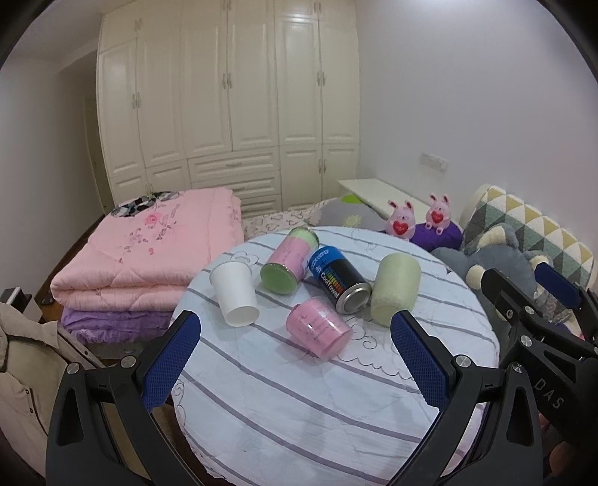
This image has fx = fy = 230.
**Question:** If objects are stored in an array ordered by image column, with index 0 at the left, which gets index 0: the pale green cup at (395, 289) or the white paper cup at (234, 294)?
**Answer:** The white paper cup

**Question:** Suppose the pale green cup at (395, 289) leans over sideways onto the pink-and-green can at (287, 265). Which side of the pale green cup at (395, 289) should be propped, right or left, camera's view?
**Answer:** Left

